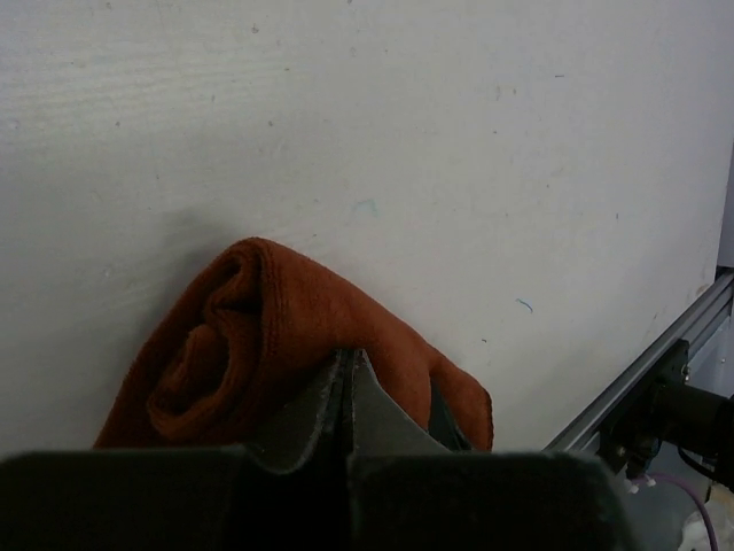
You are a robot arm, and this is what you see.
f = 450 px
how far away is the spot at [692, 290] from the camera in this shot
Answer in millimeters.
Around 532 millimetres.
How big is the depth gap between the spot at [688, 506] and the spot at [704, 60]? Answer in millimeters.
Approximately 309 millimetres.
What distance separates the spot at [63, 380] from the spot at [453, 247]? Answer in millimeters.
177 millimetres
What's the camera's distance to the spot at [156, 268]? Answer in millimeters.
The camera is 145 millimetres from the spot at [156, 268].
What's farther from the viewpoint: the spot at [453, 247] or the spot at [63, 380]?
I'd go with the spot at [453, 247].
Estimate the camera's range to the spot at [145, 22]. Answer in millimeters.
130 millimetres.
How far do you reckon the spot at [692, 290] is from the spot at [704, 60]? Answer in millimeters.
Straight line: 259 millimetres.
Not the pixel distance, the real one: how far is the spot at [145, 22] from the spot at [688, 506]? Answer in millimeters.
roughly 944 millimetres
